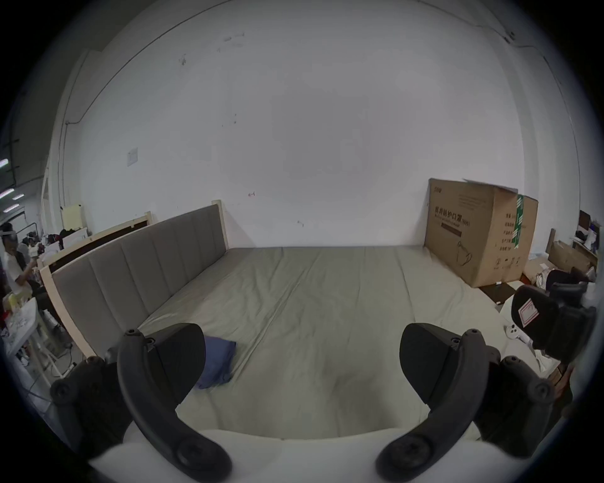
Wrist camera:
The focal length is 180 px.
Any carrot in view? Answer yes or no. no
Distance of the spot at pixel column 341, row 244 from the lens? Looks like 122.7cm.
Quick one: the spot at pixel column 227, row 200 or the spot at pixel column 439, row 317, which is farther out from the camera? It would be the spot at pixel column 227, row 200.
